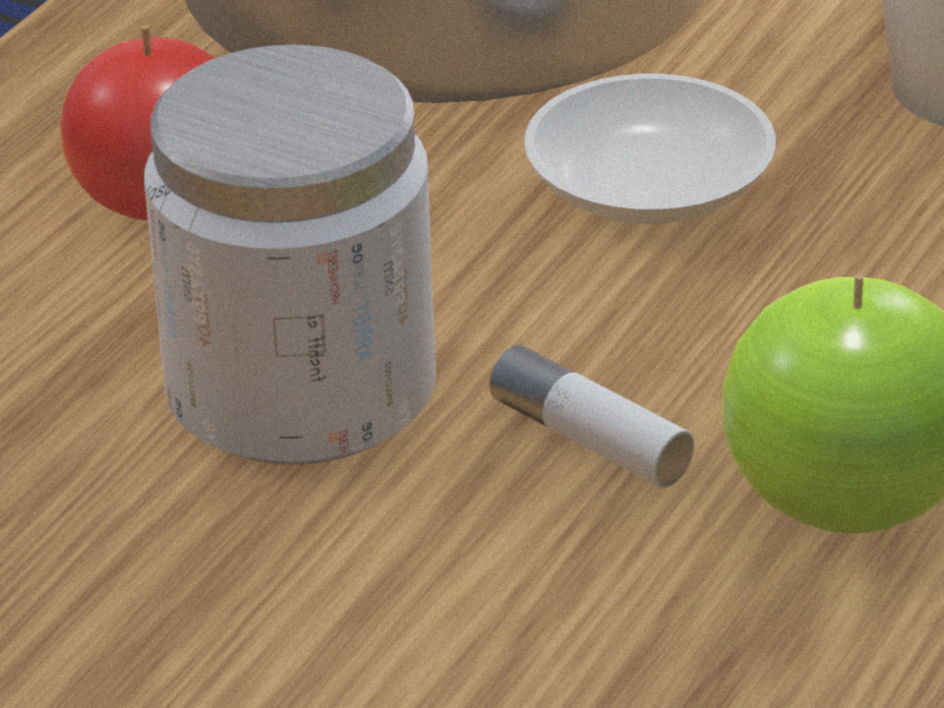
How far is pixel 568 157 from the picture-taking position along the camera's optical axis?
44.57 inches

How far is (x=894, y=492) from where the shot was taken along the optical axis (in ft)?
3.107

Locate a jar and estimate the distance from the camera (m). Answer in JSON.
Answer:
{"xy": [291, 254], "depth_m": 0.962}

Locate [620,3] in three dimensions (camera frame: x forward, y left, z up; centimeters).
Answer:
(117.3, -5.1, 11.9)

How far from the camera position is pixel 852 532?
38.17 inches

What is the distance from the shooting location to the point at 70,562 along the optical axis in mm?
980

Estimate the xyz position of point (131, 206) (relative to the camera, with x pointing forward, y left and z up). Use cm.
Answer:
(109.7, 10.8, 4.7)

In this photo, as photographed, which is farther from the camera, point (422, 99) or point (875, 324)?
point (422, 99)

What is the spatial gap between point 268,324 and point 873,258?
219 mm

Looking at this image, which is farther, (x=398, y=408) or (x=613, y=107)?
(x=613, y=107)

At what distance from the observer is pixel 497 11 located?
1153 millimetres

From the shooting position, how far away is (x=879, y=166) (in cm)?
113.4

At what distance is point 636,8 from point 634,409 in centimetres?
22.5

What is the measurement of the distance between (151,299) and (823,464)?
247mm

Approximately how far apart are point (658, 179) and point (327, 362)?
182 mm

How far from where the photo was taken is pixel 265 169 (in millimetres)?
956

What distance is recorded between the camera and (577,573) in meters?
0.970
